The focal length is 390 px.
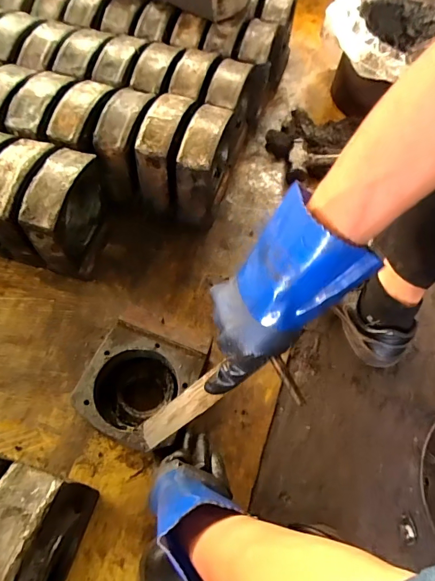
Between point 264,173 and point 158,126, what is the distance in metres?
0.306

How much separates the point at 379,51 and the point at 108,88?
1.928 feet

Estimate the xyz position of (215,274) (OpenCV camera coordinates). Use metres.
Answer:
(-0.005, -0.031, 0.749)

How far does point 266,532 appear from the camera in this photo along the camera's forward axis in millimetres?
303

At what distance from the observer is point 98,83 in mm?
746

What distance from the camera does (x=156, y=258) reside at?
77.6 centimetres

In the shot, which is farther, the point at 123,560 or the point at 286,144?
the point at 286,144

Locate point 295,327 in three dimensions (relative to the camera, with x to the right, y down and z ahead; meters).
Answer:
(0.076, 0.036, 0.381)

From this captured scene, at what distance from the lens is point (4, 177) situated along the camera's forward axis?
60.5cm

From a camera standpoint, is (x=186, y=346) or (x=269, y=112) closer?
(x=186, y=346)

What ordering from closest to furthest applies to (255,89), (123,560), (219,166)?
(123,560) → (219,166) → (255,89)

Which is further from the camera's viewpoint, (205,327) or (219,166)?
(219,166)

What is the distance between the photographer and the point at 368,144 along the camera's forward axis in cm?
30.4

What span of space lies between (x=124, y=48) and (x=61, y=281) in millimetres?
495

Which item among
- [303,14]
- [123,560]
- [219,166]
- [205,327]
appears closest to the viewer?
[123,560]

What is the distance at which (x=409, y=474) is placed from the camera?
1.965ft

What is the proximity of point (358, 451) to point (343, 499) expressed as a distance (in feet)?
0.255

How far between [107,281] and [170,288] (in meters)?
0.121

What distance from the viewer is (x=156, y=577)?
1.583 feet

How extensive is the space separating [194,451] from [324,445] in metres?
0.216

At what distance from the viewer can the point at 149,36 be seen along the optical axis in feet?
2.835

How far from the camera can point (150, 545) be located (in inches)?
20.09

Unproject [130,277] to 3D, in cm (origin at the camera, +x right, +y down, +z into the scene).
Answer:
(-16.6, -2.4, 74.4)
